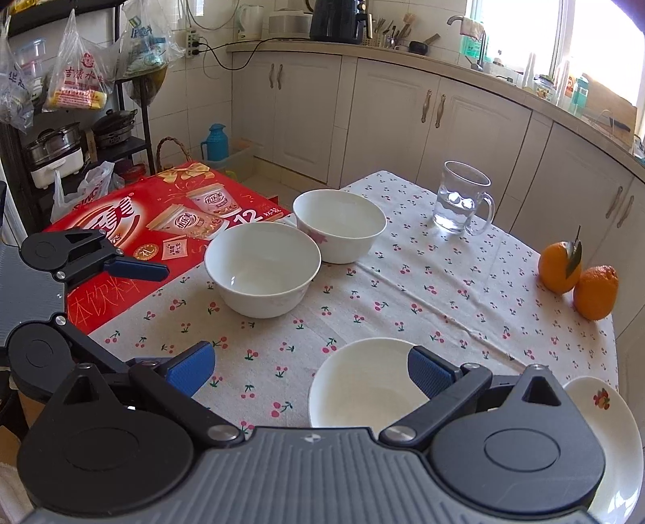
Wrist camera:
The depth of pixel (185,339) is 26 centimetres.
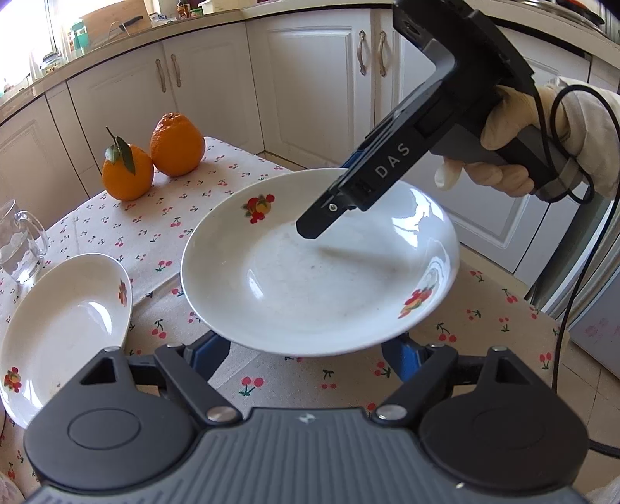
The depth of pixel (228,207) is 20 centimetres.
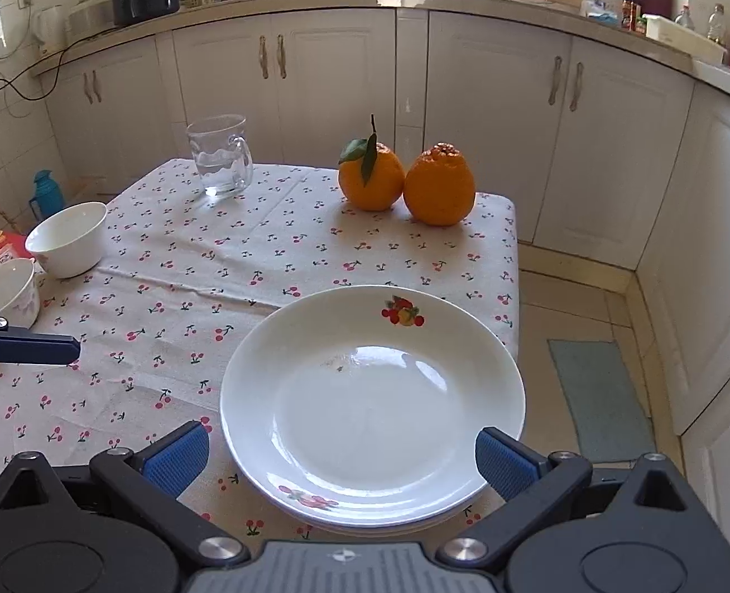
The depth of pixel (382,480) is 23 centimetres.
